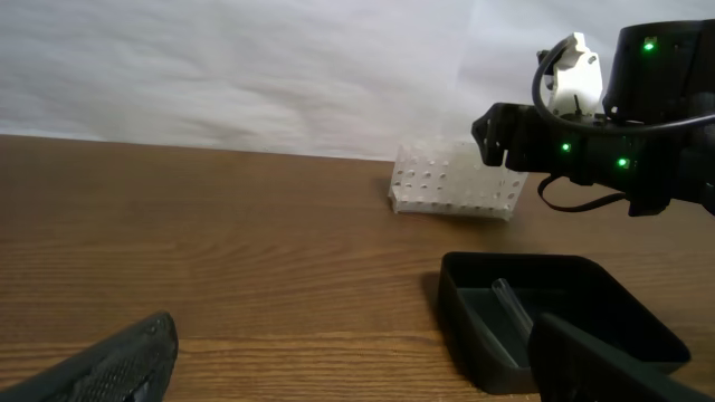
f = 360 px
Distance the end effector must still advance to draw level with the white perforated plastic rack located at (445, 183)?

The white perforated plastic rack located at (445, 183) is 38.7 cm ahead.

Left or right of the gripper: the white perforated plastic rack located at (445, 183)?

Pretty sure it's right.

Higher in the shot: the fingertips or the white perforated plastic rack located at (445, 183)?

The white perforated plastic rack located at (445, 183) is higher in the shot.

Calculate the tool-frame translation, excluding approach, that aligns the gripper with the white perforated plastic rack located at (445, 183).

Aligning the claw with the white perforated plastic rack located at (445, 183) in the tool frame takes 10.4 cm to the right and 12.3 cm down.

